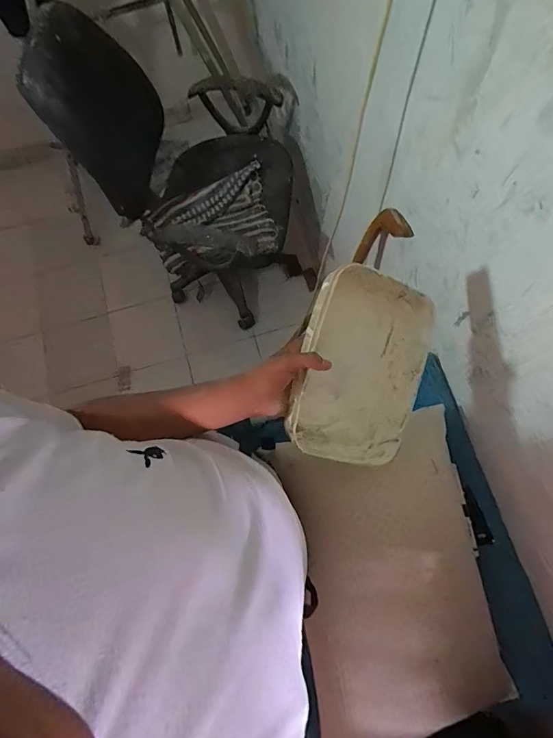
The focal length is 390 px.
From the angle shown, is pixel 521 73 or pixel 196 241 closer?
pixel 521 73

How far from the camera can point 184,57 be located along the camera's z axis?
166.6 cm

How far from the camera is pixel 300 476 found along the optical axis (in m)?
0.68

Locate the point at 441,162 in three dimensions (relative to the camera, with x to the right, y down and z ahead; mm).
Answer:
(263, -329, 614)

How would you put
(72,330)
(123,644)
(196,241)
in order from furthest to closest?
1. (72,330)
2. (196,241)
3. (123,644)

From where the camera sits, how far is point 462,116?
0.53 meters

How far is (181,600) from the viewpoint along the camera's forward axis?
0.728ft

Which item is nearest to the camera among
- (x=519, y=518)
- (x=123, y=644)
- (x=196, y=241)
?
(x=123, y=644)

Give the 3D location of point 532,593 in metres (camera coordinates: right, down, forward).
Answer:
(0.465, 0.408, 0.701)

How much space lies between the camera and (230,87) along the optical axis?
1267 mm

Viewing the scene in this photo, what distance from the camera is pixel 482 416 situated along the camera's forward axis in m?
0.72

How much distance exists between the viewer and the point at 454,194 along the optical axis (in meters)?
0.61

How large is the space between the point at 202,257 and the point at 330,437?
892 mm

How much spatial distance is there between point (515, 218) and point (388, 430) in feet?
1.12

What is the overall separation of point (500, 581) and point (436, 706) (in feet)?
0.82

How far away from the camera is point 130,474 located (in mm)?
260

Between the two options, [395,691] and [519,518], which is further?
[519,518]

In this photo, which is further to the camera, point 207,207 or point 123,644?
point 207,207

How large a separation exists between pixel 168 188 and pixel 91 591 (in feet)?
6.29

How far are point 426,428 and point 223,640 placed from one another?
1.971 feet

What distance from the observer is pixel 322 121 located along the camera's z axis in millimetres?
1169

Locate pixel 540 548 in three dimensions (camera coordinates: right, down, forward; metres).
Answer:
(0.461, 0.314, 0.673)

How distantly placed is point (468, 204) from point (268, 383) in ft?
1.37
